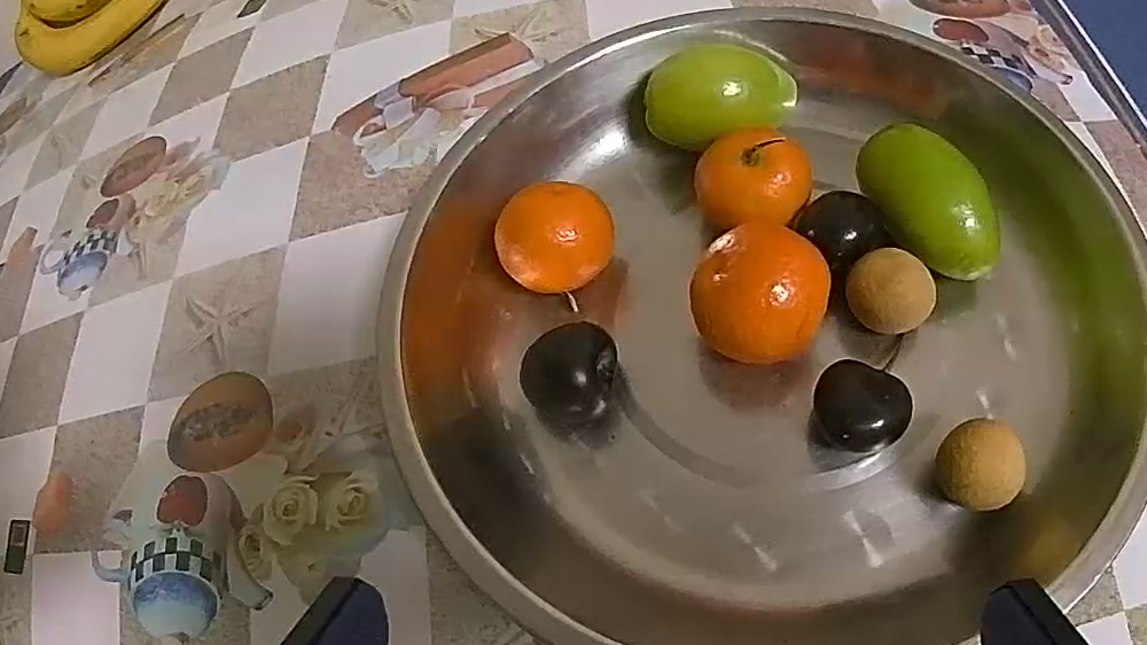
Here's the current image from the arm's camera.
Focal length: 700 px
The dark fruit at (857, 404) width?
2.6 cm.
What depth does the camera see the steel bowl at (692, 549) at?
18.7 cm.
